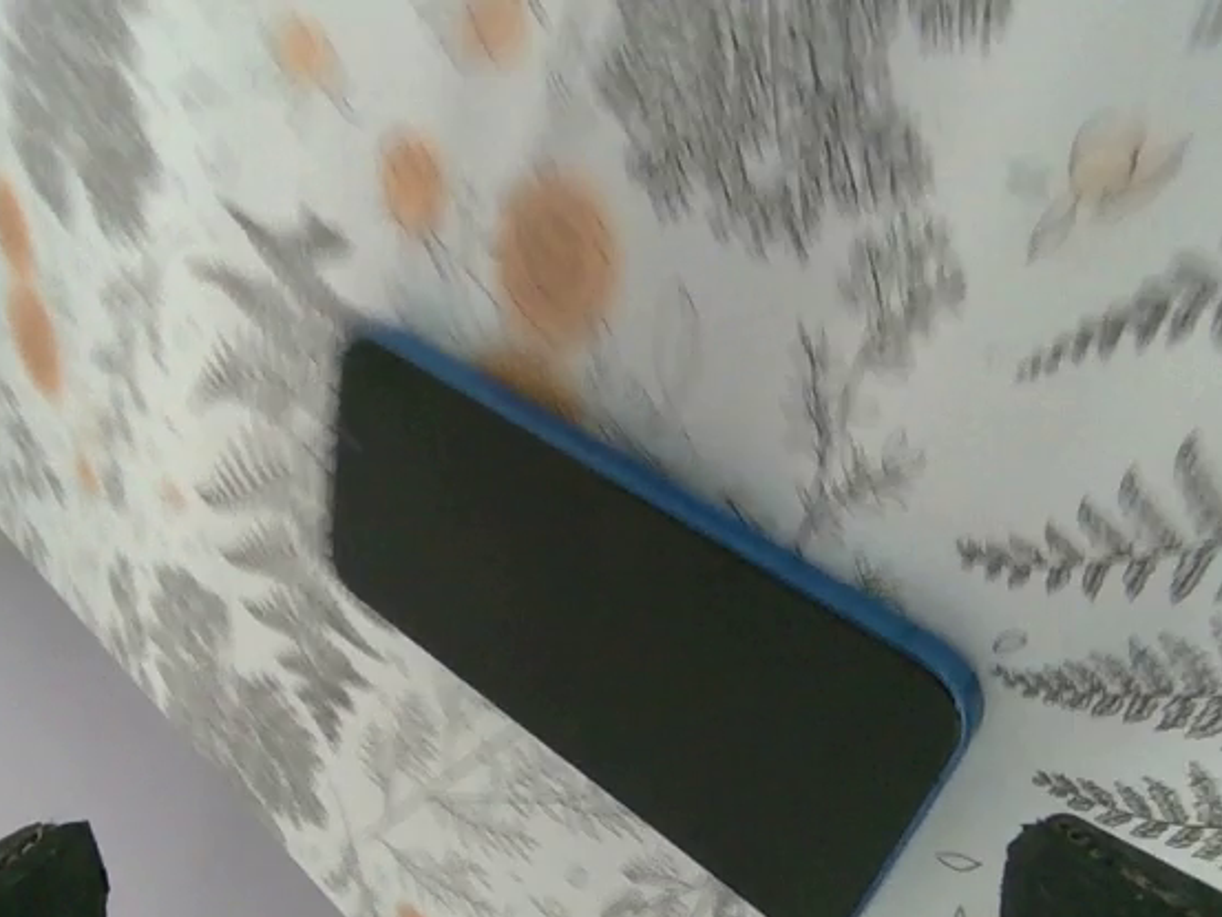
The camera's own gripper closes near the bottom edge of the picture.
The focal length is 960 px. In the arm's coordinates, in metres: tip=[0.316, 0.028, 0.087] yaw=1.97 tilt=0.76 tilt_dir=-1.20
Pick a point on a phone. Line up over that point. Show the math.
Phone: at (752, 701)
Where the gripper would land: (915, 583)
Error right in the picture: about -0.022 m
Error up in the picture: about -0.028 m
Picture right, in the arm's axes = (cos(yaw), sin(yaw)) = (cos(1.97), sin(1.97)) = (-0.389, 0.921)
Picture up, in the arm's axes = (-sin(yaw), cos(yaw)) = (-0.921, -0.389)
Move = error right * picture right + error up * picture up = -0.022 * (-0.389, 0.921) + (-0.028) * (-0.921, -0.389) = (0.034, -0.009) m
New position = tip + move = (0.316, 0.028) + (0.034, -0.009) = (0.350, 0.019) m
Distance to move = sqrt(0.034^2 + (-0.009)^2) = 0.035 m
Lined up before the move (within 0.02 m)? 0.035 >= 0.02, so no
